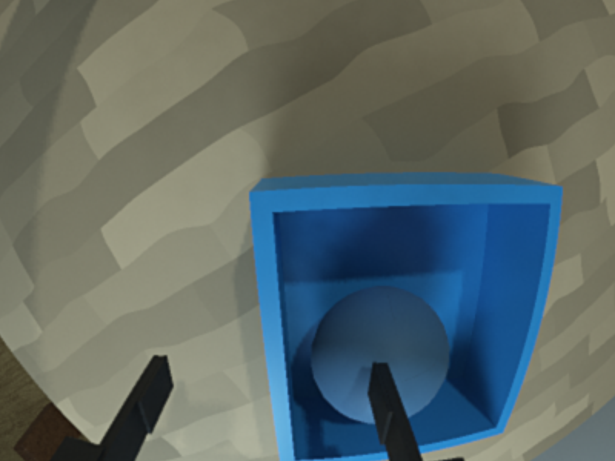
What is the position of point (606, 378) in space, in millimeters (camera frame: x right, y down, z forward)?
(323, 150, 232)

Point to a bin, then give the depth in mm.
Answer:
(420, 255), 182 mm

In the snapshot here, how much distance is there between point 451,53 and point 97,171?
21.0 cm

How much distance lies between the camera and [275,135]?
16.6 centimetres

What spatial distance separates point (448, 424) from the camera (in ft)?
0.538

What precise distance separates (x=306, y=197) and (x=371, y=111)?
77 millimetres

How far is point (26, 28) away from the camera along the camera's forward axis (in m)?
0.136

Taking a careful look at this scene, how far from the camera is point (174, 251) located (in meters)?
0.177

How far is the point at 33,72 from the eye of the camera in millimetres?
144

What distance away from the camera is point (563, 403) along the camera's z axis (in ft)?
0.761

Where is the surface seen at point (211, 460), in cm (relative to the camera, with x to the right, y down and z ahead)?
(-7.7, 18.6, 21.9)

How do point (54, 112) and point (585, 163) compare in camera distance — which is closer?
point (54, 112)

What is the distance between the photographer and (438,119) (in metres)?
0.167

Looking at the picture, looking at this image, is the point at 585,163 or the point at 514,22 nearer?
the point at 514,22

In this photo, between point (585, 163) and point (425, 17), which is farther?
point (585, 163)

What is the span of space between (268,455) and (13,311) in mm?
231

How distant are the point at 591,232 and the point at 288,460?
0.845 ft

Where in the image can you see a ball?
(378, 338)

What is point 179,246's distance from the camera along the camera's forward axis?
0.177 m
